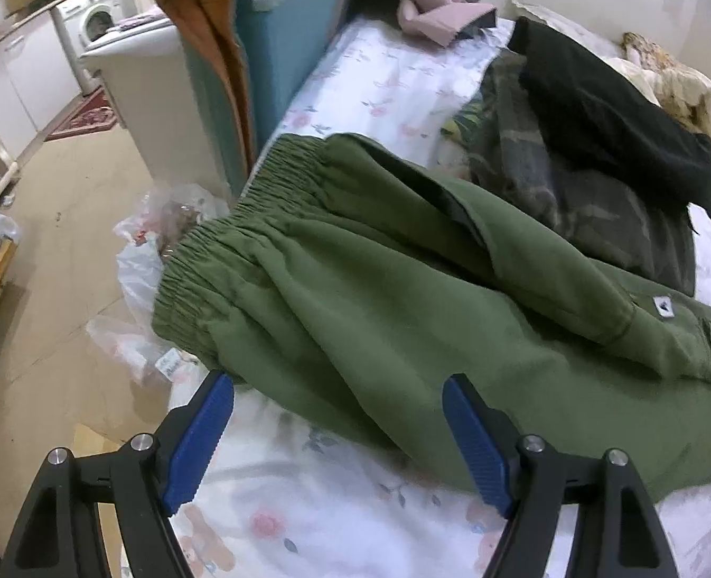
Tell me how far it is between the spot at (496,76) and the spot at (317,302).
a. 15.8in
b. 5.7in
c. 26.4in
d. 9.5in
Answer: d. 9.5in
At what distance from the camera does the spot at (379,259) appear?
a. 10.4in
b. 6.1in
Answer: b. 6.1in
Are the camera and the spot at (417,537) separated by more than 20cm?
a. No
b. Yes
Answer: a. No
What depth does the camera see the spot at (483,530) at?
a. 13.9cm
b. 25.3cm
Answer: a. 13.9cm
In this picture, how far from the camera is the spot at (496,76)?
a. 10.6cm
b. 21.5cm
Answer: b. 21.5cm
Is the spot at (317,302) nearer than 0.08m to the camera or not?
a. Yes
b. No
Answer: b. No
